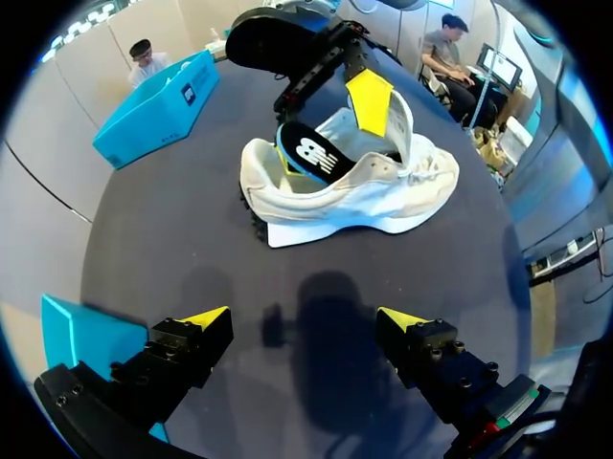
(1) How far into the scene is the sneaker at (350, 183), counting from the camera (inches)?
Solution: 7 in
(2) How far into the scene is pixel (367, 247), counting from the camera (inches)?
Solution: 9 in
(3) How far into the scene is pixel (426, 286), counting from the camera (inches)?
Solution: 8 in
